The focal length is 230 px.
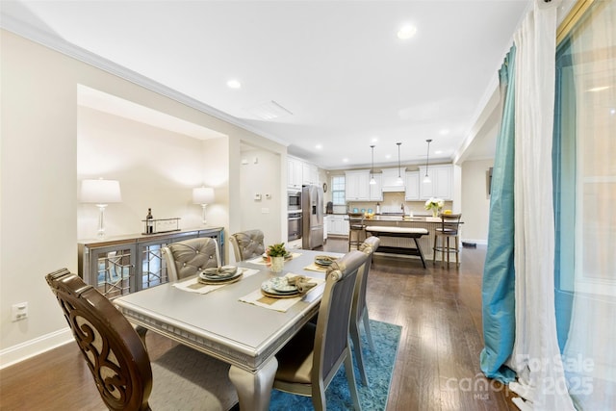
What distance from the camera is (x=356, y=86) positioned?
2.74m

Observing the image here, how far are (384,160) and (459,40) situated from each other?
5329 millimetres

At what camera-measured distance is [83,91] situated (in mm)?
2318

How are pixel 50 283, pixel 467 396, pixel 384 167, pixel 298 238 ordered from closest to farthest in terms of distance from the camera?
pixel 50 283 < pixel 467 396 < pixel 298 238 < pixel 384 167

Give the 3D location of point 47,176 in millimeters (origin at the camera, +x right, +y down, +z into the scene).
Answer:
(-2227, -247, 2004)

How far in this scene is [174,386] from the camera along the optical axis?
102cm

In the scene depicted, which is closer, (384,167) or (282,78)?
(282,78)

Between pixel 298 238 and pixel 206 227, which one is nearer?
pixel 206 227

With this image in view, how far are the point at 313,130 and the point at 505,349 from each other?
3.84m

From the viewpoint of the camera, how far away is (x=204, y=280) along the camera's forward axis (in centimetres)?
158

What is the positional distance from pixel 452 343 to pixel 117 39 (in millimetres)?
3940

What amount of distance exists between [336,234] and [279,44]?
6826 mm

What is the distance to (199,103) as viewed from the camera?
3.23 meters

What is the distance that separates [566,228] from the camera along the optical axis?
142 centimetres

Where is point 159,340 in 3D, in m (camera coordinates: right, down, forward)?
(-1.36, 1.23, 2.14)

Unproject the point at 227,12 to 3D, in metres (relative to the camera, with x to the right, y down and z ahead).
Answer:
(-0.59, -1.41, 1.72)

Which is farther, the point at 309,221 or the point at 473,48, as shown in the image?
the point at 309,221

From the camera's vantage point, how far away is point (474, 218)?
6.93m

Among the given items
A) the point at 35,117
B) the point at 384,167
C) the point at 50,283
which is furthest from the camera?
the point at 384,167

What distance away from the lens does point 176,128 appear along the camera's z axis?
3.49 metres

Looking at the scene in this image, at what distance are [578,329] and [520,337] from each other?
369 millimetres

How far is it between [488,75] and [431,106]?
32.1 inches

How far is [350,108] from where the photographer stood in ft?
11.0
